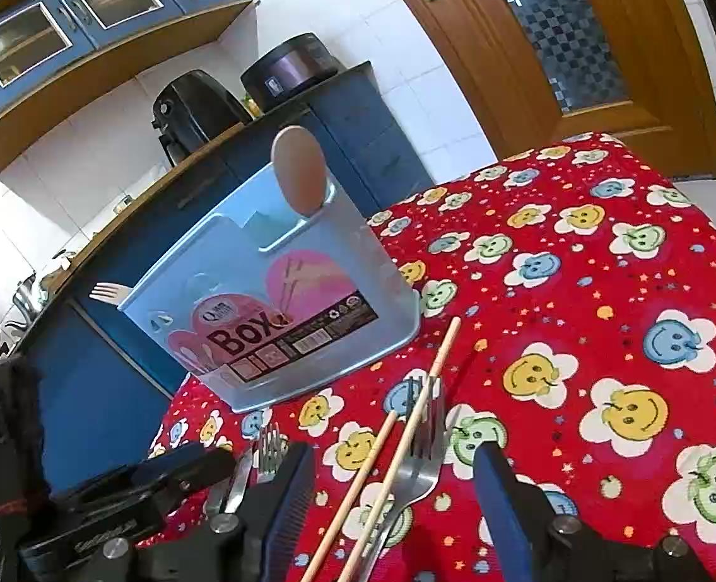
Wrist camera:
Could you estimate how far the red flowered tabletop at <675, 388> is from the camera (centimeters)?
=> 11.7 centimeters
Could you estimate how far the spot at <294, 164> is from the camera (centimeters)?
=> 18.3 centimeters
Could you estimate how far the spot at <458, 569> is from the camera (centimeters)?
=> 11.8 centimeters
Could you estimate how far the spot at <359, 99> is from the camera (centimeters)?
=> 127.1 centimeters
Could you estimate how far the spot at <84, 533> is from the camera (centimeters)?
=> 11.7 centimeters
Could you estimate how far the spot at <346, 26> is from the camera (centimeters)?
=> 122.5 centimeters
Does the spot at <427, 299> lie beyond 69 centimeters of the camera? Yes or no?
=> no
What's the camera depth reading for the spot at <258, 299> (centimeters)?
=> 23.8 centimeters
